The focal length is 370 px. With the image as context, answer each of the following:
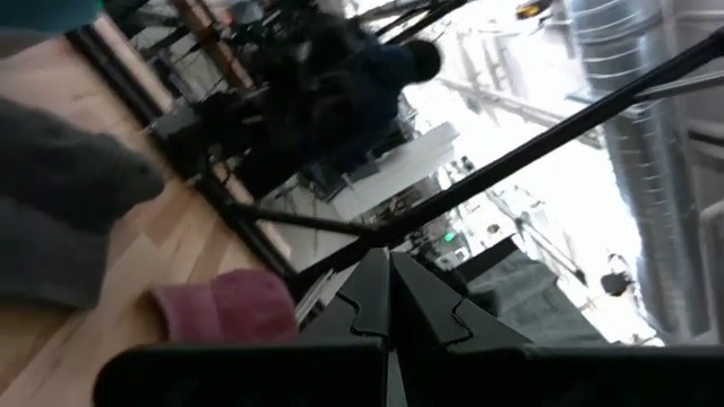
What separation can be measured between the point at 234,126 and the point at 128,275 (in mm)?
297

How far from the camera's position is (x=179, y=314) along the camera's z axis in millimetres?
404

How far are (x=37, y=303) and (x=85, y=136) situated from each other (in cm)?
16.4

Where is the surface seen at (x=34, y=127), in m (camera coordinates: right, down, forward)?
(-0.303, -0.073, 0.332)

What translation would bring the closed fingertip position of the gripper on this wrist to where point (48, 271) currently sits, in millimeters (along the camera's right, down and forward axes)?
(-276, 36, 194)

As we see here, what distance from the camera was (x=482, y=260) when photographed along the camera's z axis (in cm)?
320.8

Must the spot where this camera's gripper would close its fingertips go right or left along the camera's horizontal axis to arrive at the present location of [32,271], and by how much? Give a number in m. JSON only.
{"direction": "left", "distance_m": 0.279}

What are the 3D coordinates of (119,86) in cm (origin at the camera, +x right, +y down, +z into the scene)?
(-41.7, -20.4, 61.6)

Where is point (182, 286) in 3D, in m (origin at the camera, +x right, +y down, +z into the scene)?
(-0.227, 0.100, 0.454)

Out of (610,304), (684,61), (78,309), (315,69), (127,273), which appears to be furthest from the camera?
(610,304)

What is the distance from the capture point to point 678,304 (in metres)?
3.604

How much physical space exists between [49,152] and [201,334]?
235 mm

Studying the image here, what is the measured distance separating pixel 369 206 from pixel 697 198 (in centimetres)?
356.7

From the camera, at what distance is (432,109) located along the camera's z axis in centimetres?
536.2

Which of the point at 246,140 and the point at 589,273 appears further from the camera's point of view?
the point at 589,273

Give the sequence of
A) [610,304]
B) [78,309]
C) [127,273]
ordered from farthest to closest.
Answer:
1. [610,304]
2. [127,273]
3. [78,309]

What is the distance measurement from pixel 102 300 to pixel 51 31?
1.011 feet

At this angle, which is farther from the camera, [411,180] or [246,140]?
[411,180]

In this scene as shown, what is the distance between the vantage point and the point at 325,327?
0.205 ft

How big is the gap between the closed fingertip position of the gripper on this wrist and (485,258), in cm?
330.3

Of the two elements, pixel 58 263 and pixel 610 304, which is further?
pixel 610 304

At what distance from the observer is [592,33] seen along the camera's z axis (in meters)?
2.700

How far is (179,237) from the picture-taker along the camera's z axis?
1.835ft

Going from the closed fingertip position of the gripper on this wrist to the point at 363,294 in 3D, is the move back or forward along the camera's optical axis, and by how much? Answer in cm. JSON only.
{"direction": "back", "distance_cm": 3.3}

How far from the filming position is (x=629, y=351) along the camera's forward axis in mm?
37

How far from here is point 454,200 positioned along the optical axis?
80.5 centimetres
